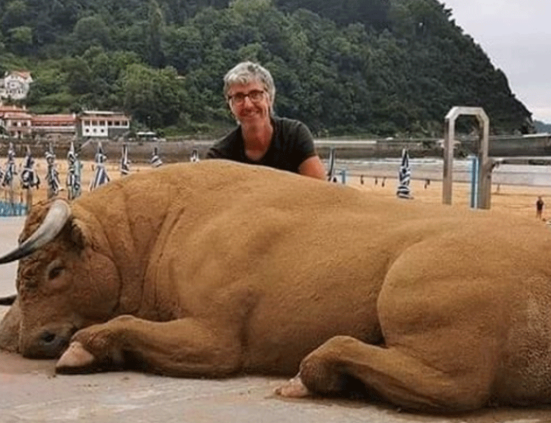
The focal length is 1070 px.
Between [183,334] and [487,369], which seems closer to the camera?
[487,369]

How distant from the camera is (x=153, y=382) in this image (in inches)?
201

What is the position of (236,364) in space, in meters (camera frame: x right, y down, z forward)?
(-0.19, 0.75, 5.22)

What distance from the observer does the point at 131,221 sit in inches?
230

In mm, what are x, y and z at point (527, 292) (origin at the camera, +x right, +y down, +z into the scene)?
(1060, 343, 4476)

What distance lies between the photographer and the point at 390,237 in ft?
16.4

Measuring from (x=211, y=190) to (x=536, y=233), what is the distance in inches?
73.4

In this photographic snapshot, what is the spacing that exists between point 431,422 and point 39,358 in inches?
92.0

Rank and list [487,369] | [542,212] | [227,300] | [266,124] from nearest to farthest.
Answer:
[487,369] < [227,300] < [266,124] < [542,212]

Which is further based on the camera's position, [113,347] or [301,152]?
[301,152]

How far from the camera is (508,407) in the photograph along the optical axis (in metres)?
4.54

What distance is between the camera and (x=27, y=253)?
5.26m

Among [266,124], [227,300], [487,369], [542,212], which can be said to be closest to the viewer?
[487,369]

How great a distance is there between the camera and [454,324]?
4.43m

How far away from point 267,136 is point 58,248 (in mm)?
1701

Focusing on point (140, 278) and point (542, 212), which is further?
point (542, 212)

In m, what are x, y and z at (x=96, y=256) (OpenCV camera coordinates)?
(-0.95, 0.24, 5.68)

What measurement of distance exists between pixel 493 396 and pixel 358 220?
46.6 inches

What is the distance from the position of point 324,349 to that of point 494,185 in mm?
41919

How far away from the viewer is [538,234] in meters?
4.81

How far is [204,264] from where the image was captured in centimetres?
537

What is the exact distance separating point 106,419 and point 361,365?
109 cm

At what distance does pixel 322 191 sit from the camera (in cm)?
564
